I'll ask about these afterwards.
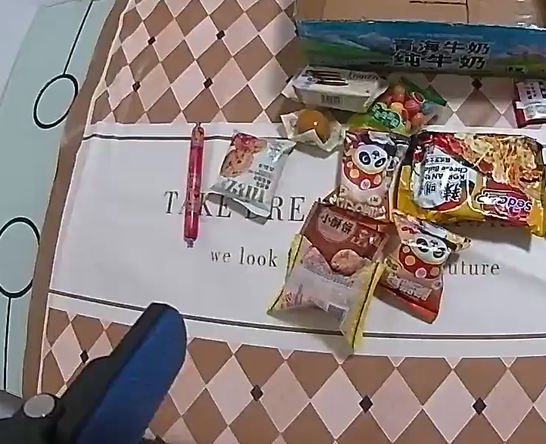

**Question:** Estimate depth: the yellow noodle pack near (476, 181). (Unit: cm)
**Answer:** about 46.6 centimeters

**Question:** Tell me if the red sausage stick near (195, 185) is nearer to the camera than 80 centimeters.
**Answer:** yes

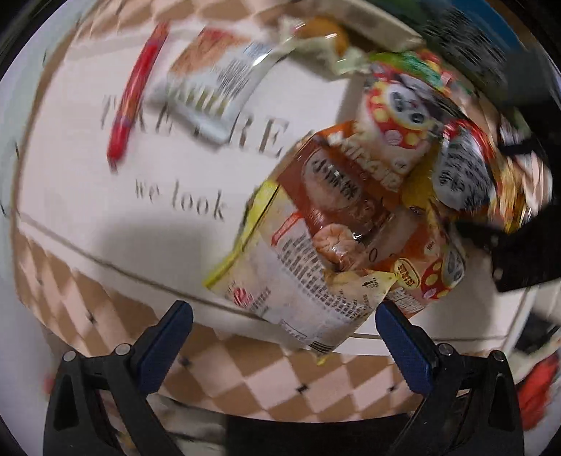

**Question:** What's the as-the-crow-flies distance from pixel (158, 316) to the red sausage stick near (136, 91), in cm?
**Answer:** about 18.9 centimeters

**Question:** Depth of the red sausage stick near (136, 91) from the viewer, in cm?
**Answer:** about 12.5 centimeters

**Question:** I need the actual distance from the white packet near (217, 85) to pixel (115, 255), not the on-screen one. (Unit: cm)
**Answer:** about 15.5 centimeters

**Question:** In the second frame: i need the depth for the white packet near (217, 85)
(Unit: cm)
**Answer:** about 12.3 centimeters

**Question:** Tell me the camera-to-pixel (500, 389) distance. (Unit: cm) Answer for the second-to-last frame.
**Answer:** about 43.7 centimeters

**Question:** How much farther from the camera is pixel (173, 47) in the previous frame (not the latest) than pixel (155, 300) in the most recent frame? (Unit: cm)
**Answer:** 49.2 centimeters

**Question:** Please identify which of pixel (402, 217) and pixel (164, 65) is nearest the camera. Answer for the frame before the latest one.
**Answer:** pixel (402, 217)

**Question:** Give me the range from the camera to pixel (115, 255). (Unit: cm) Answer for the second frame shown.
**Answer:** about 14.8 centimeters

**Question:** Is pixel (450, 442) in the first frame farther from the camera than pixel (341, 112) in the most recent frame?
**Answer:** yes

